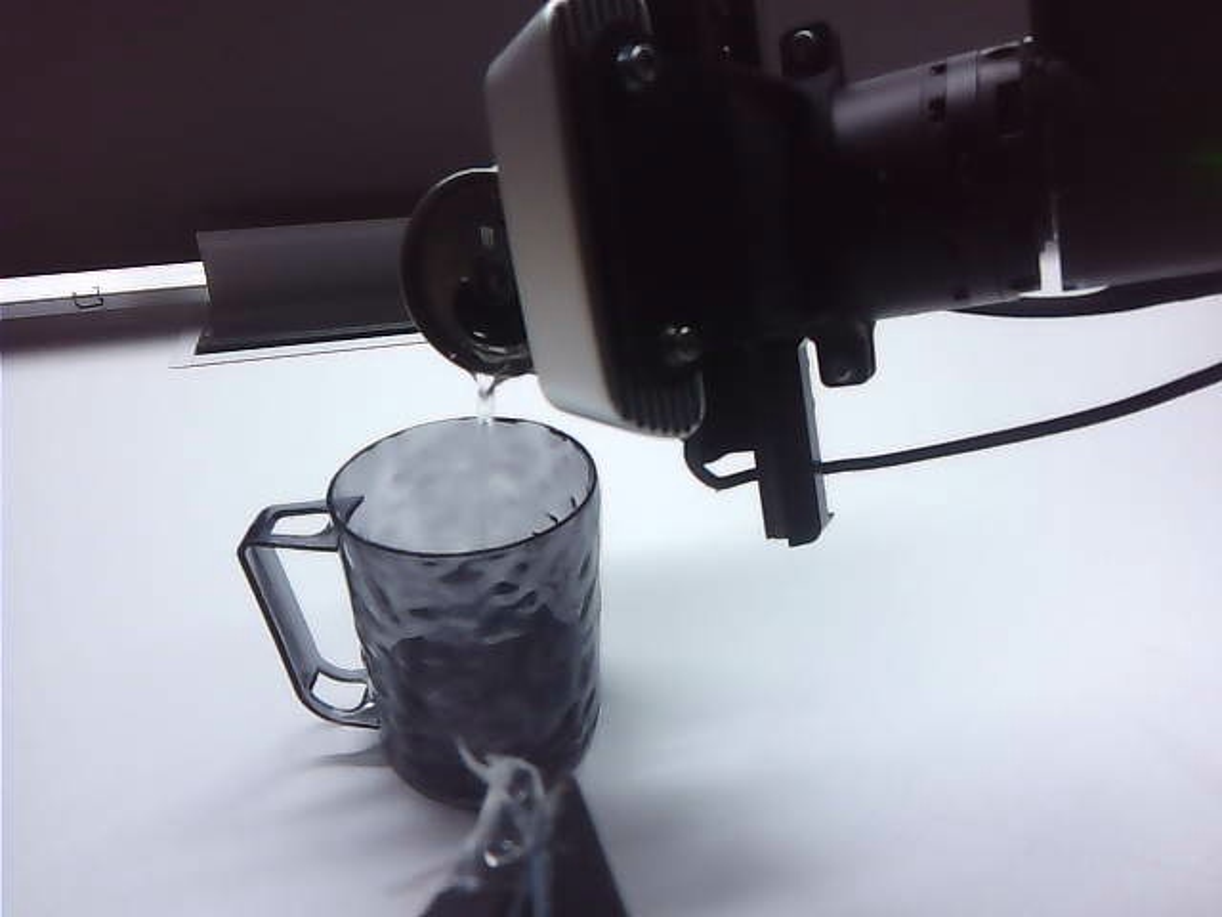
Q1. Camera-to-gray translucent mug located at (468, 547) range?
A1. 298 mm

